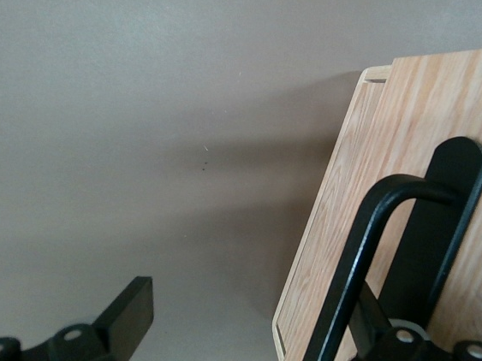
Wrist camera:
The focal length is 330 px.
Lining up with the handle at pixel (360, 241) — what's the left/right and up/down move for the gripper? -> Right 0.045 m, up 0.027 m.
